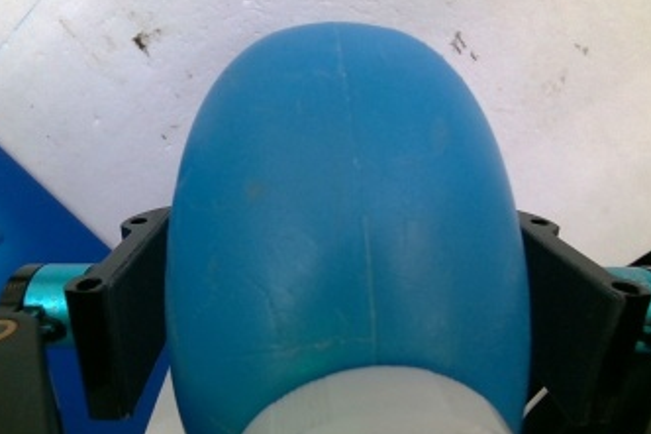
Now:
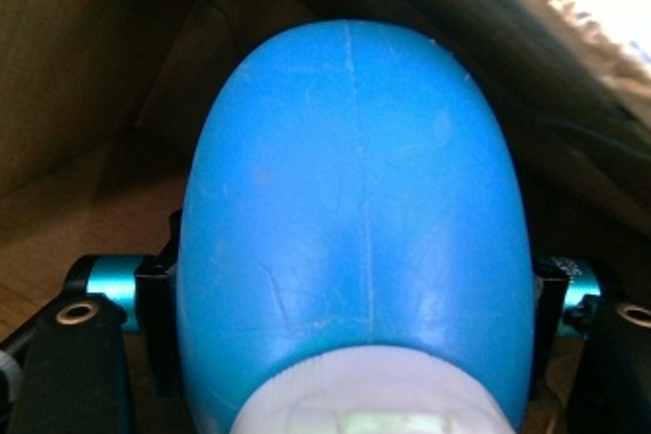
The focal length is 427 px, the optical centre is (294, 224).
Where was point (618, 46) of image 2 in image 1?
out of view
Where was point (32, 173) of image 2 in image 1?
out of view
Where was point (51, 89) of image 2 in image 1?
out of view
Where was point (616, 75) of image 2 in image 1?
out of view
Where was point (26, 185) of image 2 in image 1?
out of view
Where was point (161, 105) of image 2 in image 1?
out of view
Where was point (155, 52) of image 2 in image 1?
out of view
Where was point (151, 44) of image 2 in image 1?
out of view
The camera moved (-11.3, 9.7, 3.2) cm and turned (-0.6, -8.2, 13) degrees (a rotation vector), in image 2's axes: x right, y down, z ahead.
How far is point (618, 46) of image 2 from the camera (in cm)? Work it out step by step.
Same point in image 1: out of view, so can't triangulate
Estimated depth ≈ 4.6 cm
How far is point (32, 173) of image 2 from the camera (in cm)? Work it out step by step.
Same point in image 1: out of view, so can't triangulate
Estimated depth ≈ 12.1 cm
